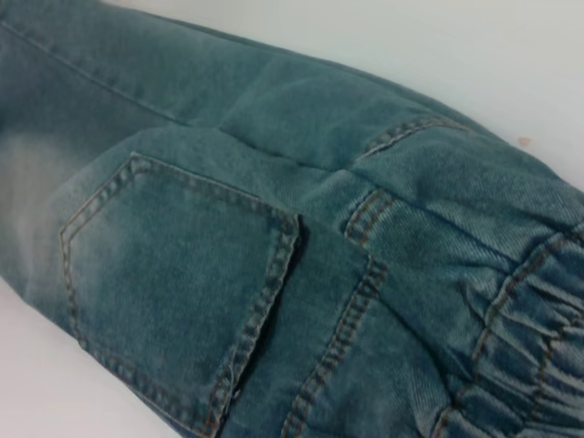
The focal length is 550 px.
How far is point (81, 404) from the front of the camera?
282 mm

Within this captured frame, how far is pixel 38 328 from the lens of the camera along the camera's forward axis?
313mm

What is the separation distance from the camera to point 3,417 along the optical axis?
0.972 ft

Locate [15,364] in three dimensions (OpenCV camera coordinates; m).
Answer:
(-0.157, 0.080, 0.309)

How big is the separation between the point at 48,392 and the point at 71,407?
0.062 feet

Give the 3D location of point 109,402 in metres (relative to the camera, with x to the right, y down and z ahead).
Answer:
(-0.093, 0.090, 0.276)

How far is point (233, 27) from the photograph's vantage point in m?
0.364

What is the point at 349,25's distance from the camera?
327 millimetres

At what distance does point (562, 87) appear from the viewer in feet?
0.851

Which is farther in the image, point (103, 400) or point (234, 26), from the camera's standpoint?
point (234, 26)

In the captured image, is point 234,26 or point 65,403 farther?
point 234,26

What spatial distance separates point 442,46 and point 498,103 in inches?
1.92

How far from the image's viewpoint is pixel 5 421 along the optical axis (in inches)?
11.60

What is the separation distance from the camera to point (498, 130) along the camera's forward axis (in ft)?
0.861

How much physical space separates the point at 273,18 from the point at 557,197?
223 millimetres

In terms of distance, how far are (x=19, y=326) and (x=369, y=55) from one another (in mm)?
251

